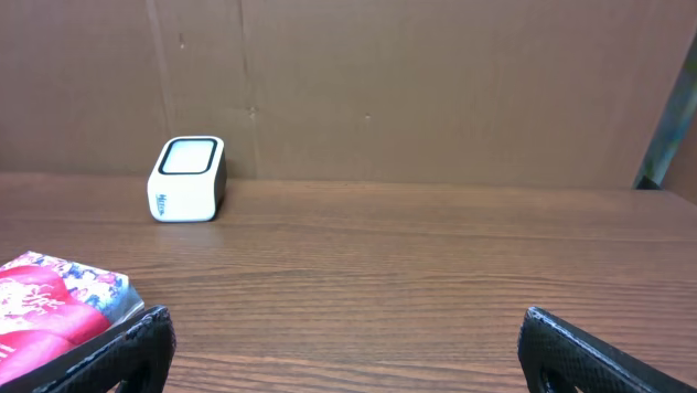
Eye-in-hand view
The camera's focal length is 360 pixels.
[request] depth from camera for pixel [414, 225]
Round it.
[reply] 20 inches.
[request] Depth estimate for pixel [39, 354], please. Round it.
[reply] 9 inches.
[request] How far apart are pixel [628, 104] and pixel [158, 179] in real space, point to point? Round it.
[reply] 29 inches.
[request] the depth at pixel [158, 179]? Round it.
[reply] 19 inches.
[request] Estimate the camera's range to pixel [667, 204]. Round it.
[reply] 23 inches.
